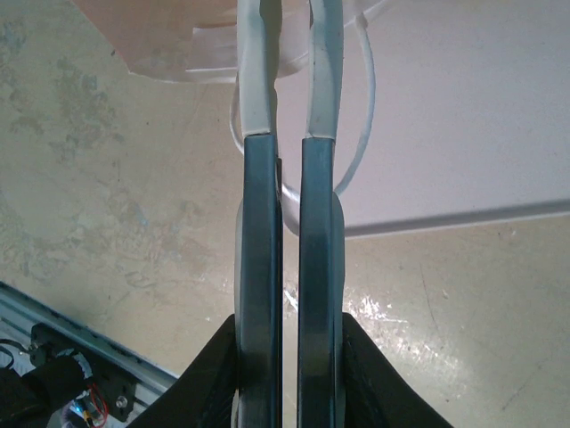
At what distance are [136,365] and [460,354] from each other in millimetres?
393

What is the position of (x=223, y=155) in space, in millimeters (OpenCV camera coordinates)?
(-65, -59, 368)

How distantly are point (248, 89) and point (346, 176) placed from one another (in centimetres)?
24.5

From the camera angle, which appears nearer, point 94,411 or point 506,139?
point 506,139

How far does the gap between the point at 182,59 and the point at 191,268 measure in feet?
0.82

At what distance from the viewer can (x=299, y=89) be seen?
324mm

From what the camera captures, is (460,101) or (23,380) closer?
(460,101)

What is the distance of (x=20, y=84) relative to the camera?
47.4cm

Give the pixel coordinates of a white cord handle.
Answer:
[370, 111]

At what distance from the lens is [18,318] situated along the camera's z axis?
1.795 feet

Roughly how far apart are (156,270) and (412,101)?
338 millimetres

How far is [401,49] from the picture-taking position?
0.29 metres

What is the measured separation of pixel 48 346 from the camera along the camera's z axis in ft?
1.67

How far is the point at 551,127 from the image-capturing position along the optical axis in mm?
256

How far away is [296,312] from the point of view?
0.36 m

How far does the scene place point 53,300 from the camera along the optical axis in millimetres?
508

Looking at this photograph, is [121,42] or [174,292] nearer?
[121,42]

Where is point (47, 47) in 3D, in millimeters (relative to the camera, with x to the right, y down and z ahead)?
(-307, -212, 446)
